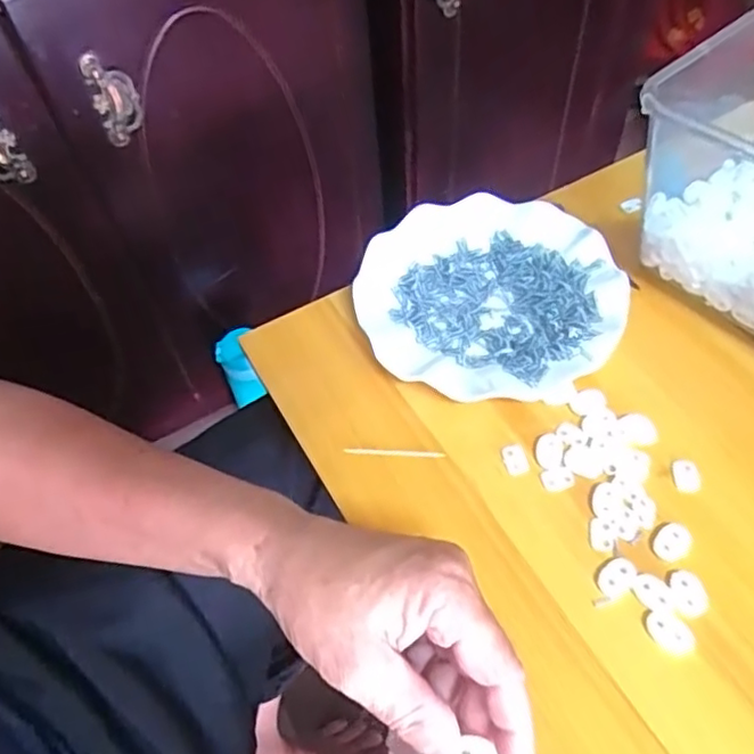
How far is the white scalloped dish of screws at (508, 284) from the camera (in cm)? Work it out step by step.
Edge pixels: (352, 296), (630, 296)
True size ≈ 19.9 cm
Size in pixels = 630 - 352 = 278 px
Focal length ≈ 670 px
Depth = focal length · true size / size in pixels = 670 · 19.9 / 278 = 48.0 cm
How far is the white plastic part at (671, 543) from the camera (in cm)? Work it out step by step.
Edge pixels: (651, 543), (692, 543)
True size ≈ 2.3 cm
Size in pixels = 692 - 651 = 41 px
Depth = focal length · true size / size in pixels = 670 · 2.3 / 41 = 37.6 cm
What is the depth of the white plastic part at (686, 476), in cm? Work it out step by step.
Edge pixels: (685, 459), (685, 493)
True size ≈ 2.0 cm
Size in pixels = 493 - 459 = 34 px
Depth = focal length · true size / size in pixels = 670 · 2.0 / 34 = 39.4 cm
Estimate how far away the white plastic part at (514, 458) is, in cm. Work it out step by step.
Edge pixels: (509, 445), (520, 475)
True size ≈ 2.0 cm
Size in pixels = √((520 - 509)² + (475 - 445)²) = 32 px
Depth = focal length · true size / size in pixels = 670 · 2.0 / 32 = 41.9 cm
